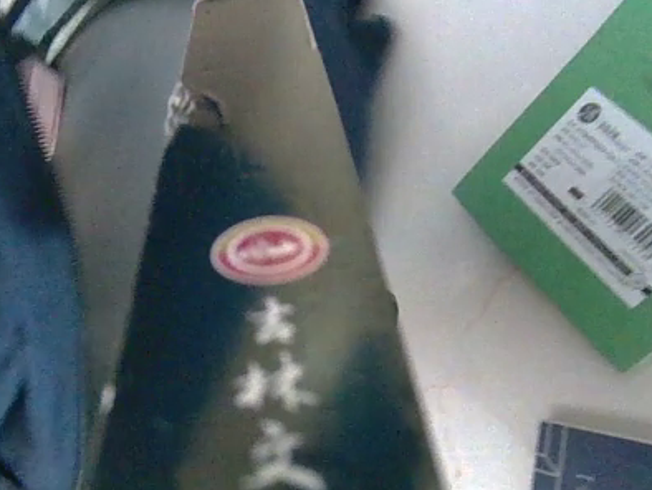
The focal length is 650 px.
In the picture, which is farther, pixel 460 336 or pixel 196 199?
pixel 460 336

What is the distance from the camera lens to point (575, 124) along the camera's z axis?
23.3 centimetres

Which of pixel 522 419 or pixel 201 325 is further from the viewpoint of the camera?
pixel 522 419

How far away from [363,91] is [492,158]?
0.231ft

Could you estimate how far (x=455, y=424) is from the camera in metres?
0.255

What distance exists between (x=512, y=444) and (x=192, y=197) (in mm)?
195

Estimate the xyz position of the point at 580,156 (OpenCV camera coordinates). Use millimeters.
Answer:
(85, -29, 230)

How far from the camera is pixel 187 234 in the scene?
0.080 m

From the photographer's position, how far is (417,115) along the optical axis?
28.9cm

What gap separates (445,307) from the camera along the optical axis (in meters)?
0.266

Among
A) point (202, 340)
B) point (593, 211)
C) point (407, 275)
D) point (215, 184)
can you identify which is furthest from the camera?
point (407, 275)

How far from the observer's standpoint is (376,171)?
298 mm

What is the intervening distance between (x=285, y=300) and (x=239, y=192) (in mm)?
21

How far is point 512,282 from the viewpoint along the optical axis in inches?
9.89

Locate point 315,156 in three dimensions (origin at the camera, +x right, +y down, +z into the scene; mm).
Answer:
(-2, -12, 92)

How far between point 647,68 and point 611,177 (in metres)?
0.036

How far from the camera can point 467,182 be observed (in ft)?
0.842

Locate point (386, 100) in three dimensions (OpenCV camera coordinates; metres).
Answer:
(0.026, -0.064, 0.300)

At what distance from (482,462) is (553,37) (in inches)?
6.36

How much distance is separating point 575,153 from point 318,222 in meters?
0.174

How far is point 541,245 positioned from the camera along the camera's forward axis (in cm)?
23.3

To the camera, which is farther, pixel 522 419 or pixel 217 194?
pixel 522 419

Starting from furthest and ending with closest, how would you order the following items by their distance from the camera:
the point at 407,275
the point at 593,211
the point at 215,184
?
the point at 407,275 > the point at 593,211 > the point at 215,184
